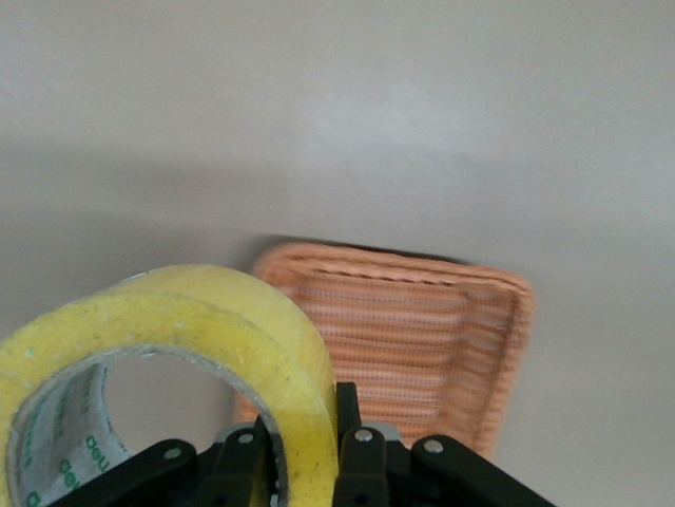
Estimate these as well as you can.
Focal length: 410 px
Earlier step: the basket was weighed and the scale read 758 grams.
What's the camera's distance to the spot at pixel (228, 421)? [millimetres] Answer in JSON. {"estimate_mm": 417}
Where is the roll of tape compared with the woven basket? The roll of tape is in front of the basket and to its left, partly covering it from view.
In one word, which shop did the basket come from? Unknown
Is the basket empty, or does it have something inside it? The part of the basket that can be seen looks empty.
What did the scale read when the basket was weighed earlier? The scale read 758 grams.
